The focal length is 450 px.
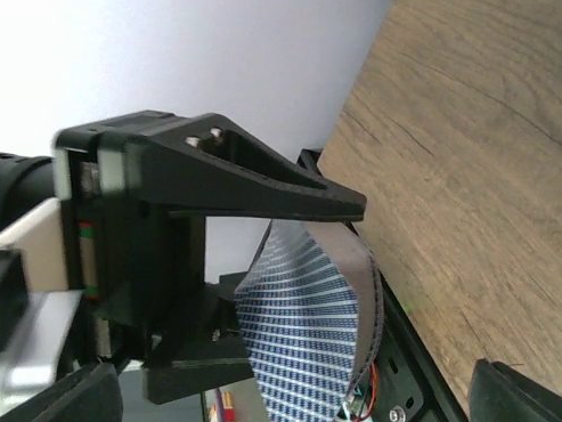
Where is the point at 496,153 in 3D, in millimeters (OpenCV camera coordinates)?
(162, -43, 331)

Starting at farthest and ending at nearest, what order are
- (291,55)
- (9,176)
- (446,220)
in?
1. (291,55)
2. (446,220)
3. (9,176)

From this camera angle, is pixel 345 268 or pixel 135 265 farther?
pixel 135 265

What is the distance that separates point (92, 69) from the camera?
1.710 ft

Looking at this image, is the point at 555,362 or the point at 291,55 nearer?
the point at 555,362

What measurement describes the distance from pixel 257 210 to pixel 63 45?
1.515 feet

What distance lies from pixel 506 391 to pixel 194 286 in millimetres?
148

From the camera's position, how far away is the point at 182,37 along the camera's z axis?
525 millimetres

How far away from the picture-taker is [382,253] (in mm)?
438

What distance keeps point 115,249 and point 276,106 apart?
484mm

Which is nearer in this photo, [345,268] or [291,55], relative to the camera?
[345,268]

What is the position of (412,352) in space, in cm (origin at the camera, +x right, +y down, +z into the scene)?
(11.2, 12.1, 37.3)

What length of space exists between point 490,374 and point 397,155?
37.6 centimetres

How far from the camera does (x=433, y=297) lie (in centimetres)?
36.4

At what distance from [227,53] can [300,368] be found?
1.586 feet

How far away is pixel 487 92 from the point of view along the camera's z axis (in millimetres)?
349

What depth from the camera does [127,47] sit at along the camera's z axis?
1.698ft

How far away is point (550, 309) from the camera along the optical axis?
0.887 ft

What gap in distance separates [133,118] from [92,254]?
0.055 m

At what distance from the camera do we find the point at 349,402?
1.336 ft

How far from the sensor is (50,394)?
0.074 meters

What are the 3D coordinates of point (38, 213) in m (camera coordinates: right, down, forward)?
(-0.079, 0.001, 0.144)

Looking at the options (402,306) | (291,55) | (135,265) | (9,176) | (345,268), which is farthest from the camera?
(291,55)
